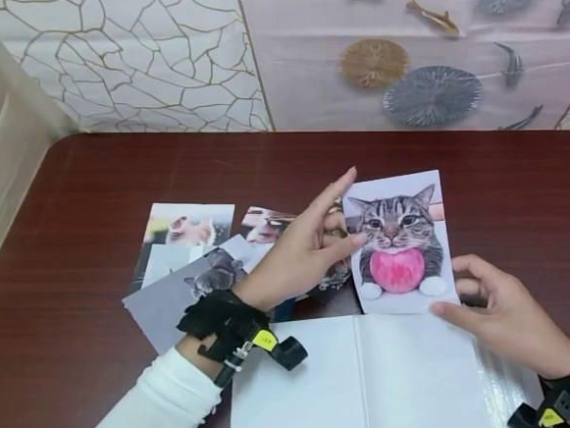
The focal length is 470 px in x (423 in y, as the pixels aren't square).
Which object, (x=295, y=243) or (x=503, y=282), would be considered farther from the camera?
(x=295, y=243)

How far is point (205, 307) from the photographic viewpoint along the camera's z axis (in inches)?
17.07

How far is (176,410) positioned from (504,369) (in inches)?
11.92

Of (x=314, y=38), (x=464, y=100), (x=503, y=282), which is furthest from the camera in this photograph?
(x=464, y=100)

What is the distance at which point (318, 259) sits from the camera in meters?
0.46

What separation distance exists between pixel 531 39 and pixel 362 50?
0.18 m

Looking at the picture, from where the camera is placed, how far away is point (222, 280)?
556 millimetres

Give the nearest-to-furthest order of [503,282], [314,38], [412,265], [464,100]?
[503,282], [412,265], [314,38], [464,100]

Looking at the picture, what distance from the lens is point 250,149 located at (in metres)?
0.68

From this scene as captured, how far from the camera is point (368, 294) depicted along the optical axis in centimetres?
47.1

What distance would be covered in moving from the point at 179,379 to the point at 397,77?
1.400 feet

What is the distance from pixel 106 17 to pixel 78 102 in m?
0.17

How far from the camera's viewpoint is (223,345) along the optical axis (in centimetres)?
42.2

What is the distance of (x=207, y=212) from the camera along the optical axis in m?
0.61

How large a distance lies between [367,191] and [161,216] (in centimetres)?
27.9

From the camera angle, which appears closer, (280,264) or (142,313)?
(280,264)

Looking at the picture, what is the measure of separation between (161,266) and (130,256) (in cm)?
4.2

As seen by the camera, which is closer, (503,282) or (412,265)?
(503,282)

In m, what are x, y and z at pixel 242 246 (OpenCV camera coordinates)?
(-0.049, 0.043, 0.579)

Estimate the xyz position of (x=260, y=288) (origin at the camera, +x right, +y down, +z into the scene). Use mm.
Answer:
(-22, 76, 445)

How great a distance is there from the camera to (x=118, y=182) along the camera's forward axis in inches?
26.31

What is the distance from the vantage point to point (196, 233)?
60.1 centimetres

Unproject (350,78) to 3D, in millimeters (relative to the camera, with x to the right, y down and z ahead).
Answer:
(78, -180, 570)
